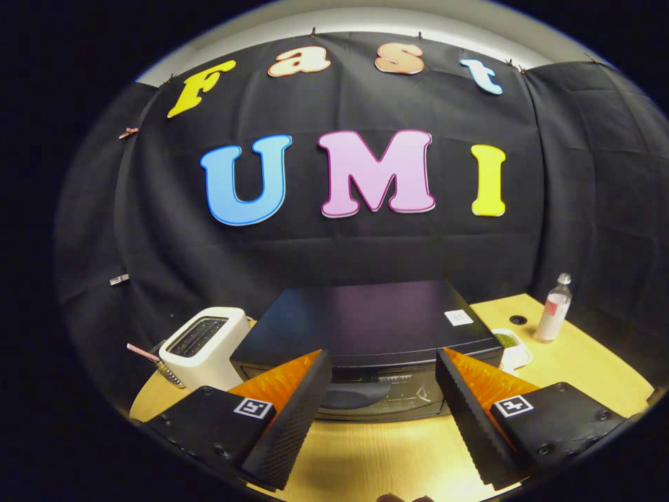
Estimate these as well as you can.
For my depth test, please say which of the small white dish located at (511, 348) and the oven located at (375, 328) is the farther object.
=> the small white dish
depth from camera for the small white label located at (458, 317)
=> approximately 243 millimeters
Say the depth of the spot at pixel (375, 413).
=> approximately 241 millimeters
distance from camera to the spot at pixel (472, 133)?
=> approximately 609 millimeters
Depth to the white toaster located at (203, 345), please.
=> approximately 281 millimeters
